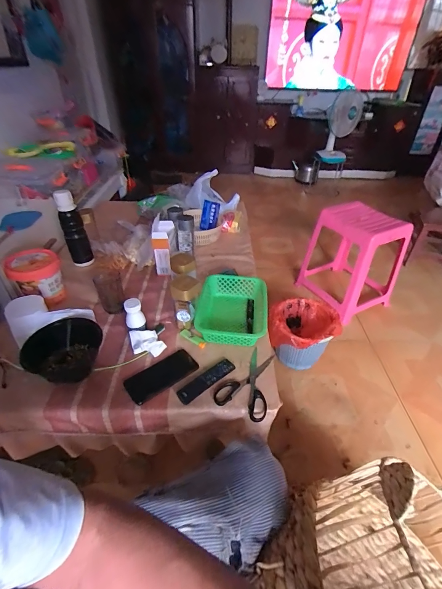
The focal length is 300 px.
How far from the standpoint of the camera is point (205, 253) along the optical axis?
1123 millimetres

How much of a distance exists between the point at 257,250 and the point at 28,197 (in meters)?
1.159

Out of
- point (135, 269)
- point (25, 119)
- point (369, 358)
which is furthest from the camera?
point (25, 119)

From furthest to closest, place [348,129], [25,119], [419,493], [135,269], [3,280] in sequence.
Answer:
[348,129] > [25,119] > [135,269] > [3,280] > [419,493]

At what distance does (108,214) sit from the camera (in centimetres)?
134.3

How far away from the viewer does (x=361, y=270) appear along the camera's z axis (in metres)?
1.326

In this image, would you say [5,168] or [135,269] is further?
[5,168]

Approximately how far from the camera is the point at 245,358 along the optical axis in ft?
2.440

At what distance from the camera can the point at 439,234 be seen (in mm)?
1724

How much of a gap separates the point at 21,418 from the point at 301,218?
2.077 metres

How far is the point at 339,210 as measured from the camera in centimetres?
143.3

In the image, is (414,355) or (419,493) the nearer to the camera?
(419,493)

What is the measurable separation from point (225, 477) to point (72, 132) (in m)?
1.736

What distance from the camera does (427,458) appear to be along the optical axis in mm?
973

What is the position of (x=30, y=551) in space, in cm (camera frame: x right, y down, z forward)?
(-14.3, 19.3, 22.3)

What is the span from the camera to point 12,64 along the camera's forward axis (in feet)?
4.582

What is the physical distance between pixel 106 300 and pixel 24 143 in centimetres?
113.8

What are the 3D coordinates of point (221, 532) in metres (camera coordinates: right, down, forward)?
(0.000, 0.347, 0.432)

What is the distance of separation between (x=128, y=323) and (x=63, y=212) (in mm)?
470

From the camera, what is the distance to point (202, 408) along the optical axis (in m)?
0.628

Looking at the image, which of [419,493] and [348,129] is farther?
[348,129]

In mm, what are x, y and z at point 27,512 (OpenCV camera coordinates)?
(-150, 170, 230)

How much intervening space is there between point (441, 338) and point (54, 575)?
164.0 cm
